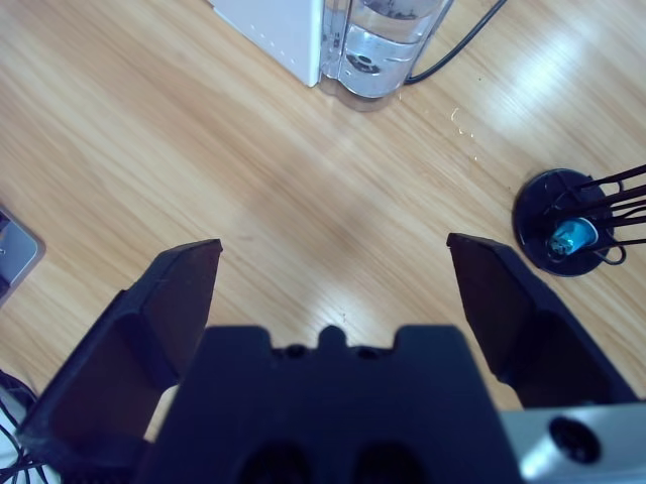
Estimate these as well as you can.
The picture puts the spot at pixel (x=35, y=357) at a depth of 0.255 m.
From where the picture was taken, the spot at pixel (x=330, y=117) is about 0.295 m away.
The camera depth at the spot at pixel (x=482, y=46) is 0.315 m.
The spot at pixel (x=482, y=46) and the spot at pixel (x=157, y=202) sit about 0.366 m from each other.
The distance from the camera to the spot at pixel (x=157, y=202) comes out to 0.274 m.
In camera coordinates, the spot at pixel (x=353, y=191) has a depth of 0.293 m.
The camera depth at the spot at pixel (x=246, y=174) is 0.284 m.
